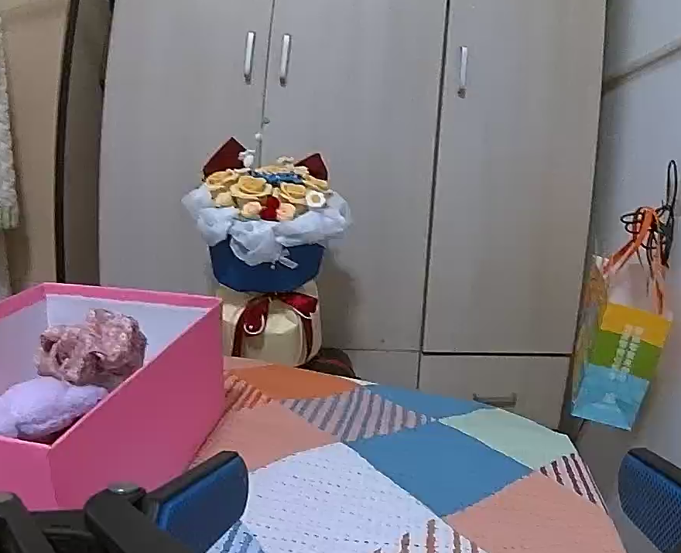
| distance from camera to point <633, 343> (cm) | 74.9 |
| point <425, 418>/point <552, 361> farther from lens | point <552, 361> |
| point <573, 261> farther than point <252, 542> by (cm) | 83.1 |
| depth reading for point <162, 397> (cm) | 37.6 |
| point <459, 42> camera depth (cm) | 109.3 |
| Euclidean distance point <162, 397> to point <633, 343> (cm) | 65.8 |
